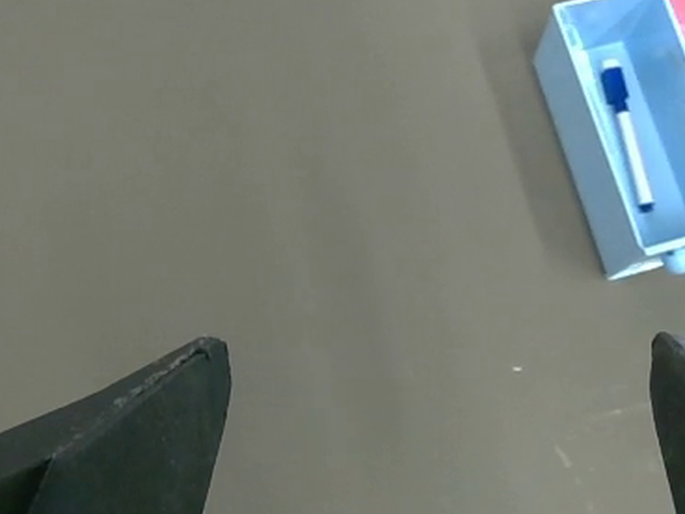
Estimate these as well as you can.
Question: Find: distance between gripper tips and the light blue bin @ (630,27).
a) 63 centimeters
b) 94 centimeters
c) 42 centimeters
Answer: c)

